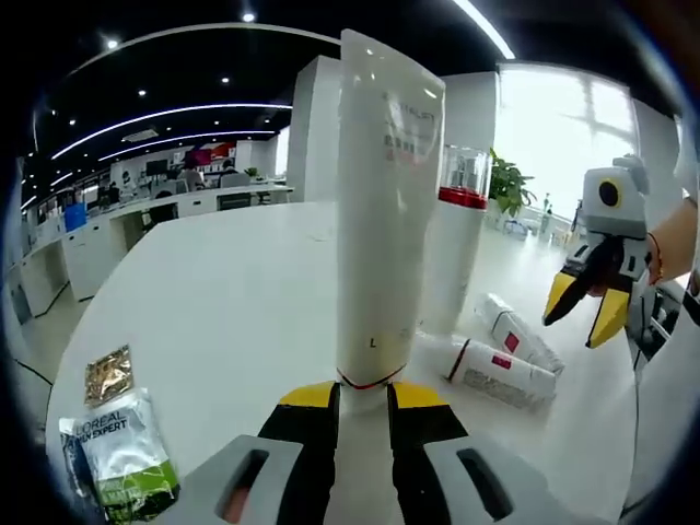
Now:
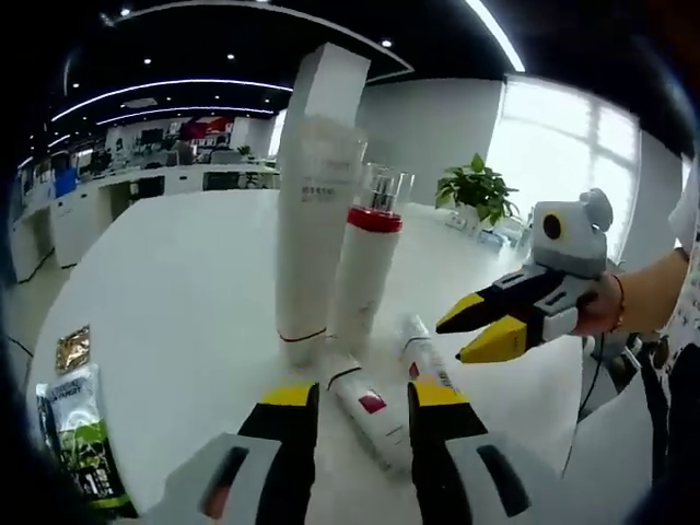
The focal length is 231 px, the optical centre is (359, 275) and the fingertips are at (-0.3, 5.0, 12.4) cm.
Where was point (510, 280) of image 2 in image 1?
[580, 253]
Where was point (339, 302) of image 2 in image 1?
[430, 281]
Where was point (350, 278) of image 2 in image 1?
[438, 255]
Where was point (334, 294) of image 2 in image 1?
[426, 270]
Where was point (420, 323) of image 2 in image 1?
[497, 300]
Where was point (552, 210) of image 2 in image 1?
[607, 177]
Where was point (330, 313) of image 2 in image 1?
[424, 292]
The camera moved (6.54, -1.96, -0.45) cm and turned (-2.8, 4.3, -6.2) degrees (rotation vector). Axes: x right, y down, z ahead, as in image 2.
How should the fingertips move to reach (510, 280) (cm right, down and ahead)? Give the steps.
Same point in image 1: (580, 253)
Lens distortion: too large to triangulate
Depth ≈ 18.1 cm
Right of the camera ≈ 13.9 cm
Down from the camera ≈ 0.5 cm
Offset = (right, down, depth) - fingertips = (13.9, 0.5, 18.1) - (-0.3, 5.0, 12.4) = (14.2, -4.5, 5.7) cm
Between the fingers? no
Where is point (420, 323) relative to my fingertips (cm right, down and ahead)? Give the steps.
Same point in image 1: (497, 300)
Lens distortion: too large to triangulate
Depth ≈ 23.1 cm
Right of the camera ≈ 6.3 cm
Down from the camera ≈ 5.0 cm
Offset = (right, down, depth) - fingertips = (6.3, 5.0, 23.1) - (-0.3, 5.0, 12.4) = (6.6, 0.0, 10.7) cm
Between the fingers? no
